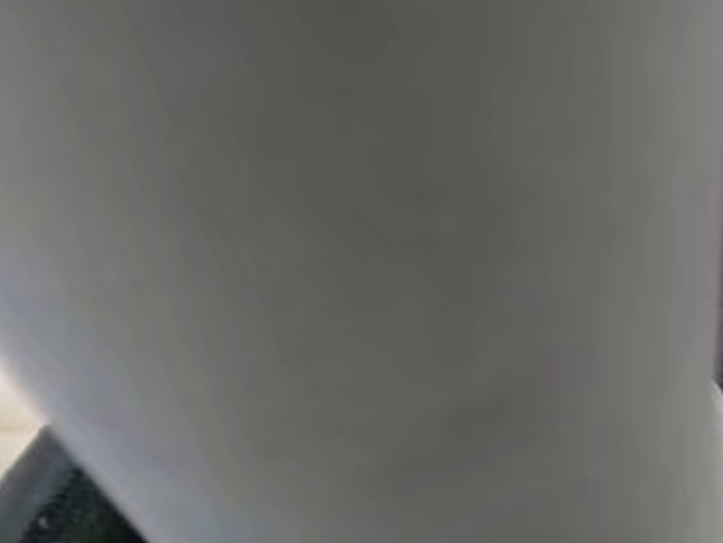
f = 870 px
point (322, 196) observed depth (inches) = 1.8
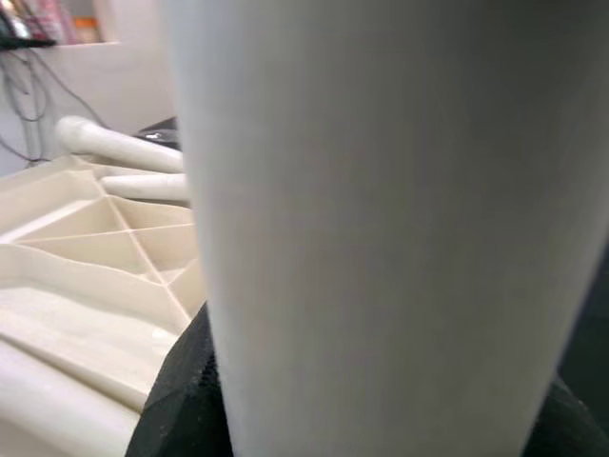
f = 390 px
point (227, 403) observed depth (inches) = 2.5
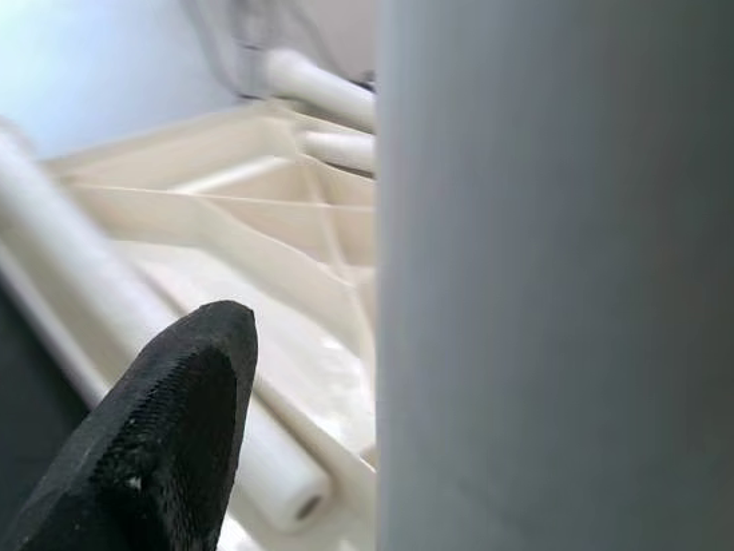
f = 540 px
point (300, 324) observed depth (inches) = 9.5
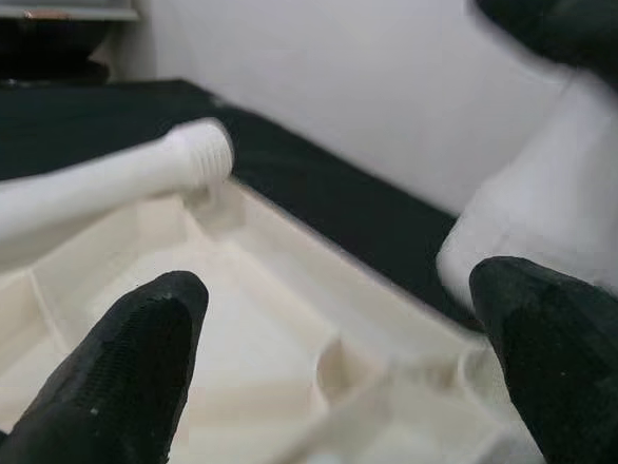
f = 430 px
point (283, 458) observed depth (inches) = 6.9
